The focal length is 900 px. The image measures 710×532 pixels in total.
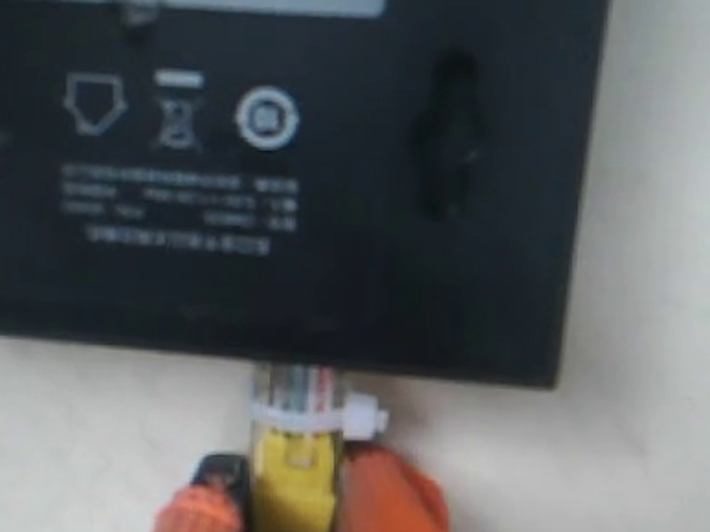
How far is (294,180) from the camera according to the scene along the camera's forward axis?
0.092 meters

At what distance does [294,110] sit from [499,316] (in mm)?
30

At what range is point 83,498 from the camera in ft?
0.419

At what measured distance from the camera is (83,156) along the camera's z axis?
9.4 centimetres

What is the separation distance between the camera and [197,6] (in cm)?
8.9

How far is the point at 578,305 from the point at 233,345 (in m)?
0.046

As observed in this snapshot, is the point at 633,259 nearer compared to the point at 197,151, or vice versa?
the point at 197,151

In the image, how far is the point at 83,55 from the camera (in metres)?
0.091

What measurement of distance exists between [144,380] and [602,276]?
2.46 inches

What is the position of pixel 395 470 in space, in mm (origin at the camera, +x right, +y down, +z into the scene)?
(5, 25, 111)

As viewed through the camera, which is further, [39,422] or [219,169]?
[39,422]

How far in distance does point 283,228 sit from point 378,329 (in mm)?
15

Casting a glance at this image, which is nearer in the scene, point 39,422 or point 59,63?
point 59,63

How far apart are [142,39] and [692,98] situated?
0.213ft

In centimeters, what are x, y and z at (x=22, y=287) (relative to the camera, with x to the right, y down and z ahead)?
(-3.6, 0.2, 9.8)

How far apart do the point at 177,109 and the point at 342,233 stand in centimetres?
2.1

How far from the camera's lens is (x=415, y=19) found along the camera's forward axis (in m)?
0.088

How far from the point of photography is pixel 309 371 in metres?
0.110

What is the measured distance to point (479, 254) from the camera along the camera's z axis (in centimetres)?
9.3

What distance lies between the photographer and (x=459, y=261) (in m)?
0.094

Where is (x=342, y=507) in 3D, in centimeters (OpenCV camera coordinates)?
(-0.2, 2.8, 10.6)
